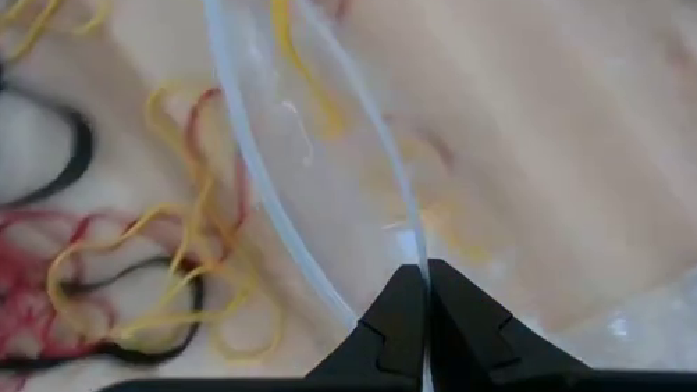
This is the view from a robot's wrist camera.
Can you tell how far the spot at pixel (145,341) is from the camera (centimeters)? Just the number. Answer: 23.8
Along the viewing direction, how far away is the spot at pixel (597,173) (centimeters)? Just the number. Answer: 21.2
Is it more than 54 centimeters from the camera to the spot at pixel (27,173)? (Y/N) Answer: N
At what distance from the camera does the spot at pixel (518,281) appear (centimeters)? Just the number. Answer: 21.9
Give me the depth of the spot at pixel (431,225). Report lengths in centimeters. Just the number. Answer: 22.1
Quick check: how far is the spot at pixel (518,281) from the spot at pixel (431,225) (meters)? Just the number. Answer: 0.051
